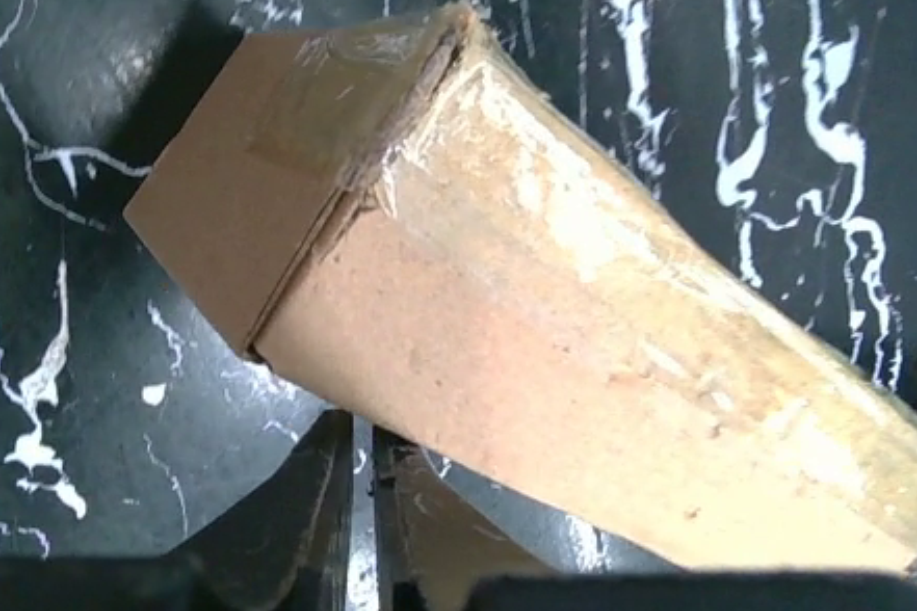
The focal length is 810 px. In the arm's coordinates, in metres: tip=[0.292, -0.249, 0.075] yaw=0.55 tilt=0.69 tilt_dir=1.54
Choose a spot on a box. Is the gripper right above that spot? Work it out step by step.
Box: pixel (383, 217)
Spot straight below the gripper: (258, 330)
Offset right in the picture ≈ -0.011 m (as if seen from straight overhead; perspective puts the point's pixel right of the landing spot)
Offset up in the picture ≈ 0.045 m
Picture right, in the arm's axes = (cos(yaw), sin(yaw)) = (cos(0.55), sin(0.55)) = (0.853, 0.523)
Picture up, in the arm's axes = (-sin(yaw), cos(yaw)) = (-0.523, 0.853)
Move = offset right × picture right + offset up × picture up = -0.011 × (0.853, 0.523) + 0.045 × (-0.523, 0.853) = (-0.033, 0.033) m
Goal = tip + move = (0.292, -0.249) + (-0.033, 0.033) = (0.259, -0.216) m
Length of the move = √((-0.033)² + 0.033²) = 0.047 m
Lined up (within 0.02 m)? 0.047 ≥ 0.02, so no
